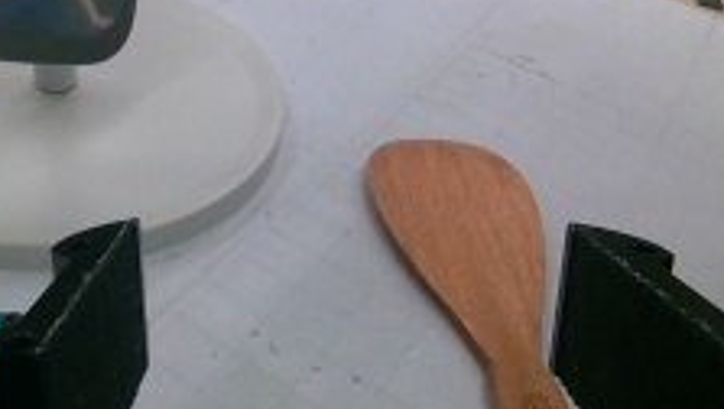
[request] The spatula seen at (x=478, y=251) or the point at (x=611, y=219), farther from camera? Tell me briefly.
[reply] The point at (x=611, y=219), it's more distant.
[request] Does the point at (x=443, y=186) appear deeper in the image than the point at (x=95, y=277)?
[reply] yes
[request] For my depth test, please say which of the point at (x=534, y=111) and the point at (x=706, y=404) is the farther object. Tell me briefly.
[reply] The point at (x=534, y=111) is the farther one.
[request] Tell me the distance from the viewpoint to the point at (x=488, y=1). Roughly is fine. Tell me briefly.
[reply] Around 20 in.
[request] Give me the range from the camera to the point at (x=79, y=277). Roughly is fine. Tell me briefly.
[reply] Approximately 3 in.
[request] Give me the direct distance from the spatula seen at (x=478, y=251) to the point at (x=95, y=277). Roughly is fine. Tell me briefly.
[reply] About 9 in, straight-line.
[request] Work out how far the point at (x=534, y=111) is from the point at (x=443, y=186). Roughly is fine. Tell me briefly.
[reply] roughly 4 in
